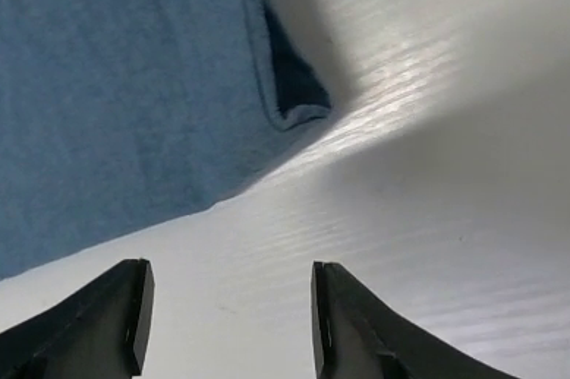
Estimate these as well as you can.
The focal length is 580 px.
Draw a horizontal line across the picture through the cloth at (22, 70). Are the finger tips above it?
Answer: nope
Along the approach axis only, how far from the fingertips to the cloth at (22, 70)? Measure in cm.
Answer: 10.7cm
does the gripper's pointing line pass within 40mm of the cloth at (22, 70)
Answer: nope
